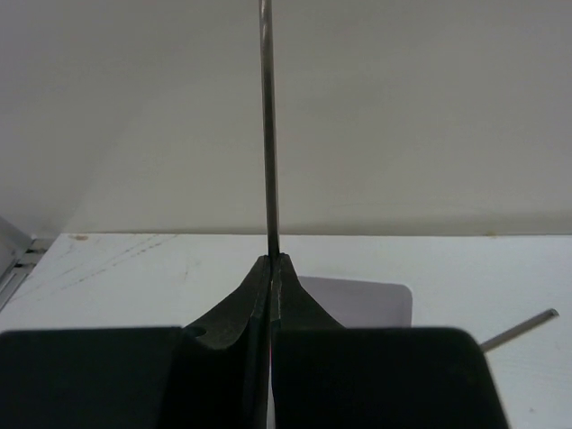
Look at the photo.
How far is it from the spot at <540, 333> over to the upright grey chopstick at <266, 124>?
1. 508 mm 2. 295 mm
2
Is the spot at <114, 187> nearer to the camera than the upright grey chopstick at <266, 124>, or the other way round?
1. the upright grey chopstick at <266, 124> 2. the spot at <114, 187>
1
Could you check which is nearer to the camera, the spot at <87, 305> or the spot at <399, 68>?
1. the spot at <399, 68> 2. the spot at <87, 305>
1
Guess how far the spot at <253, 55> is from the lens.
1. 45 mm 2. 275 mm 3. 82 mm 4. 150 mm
2
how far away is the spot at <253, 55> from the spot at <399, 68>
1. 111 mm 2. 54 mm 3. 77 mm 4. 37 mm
1
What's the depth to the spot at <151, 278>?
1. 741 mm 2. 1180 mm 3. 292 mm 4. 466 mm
4
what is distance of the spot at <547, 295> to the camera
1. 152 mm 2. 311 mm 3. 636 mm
2
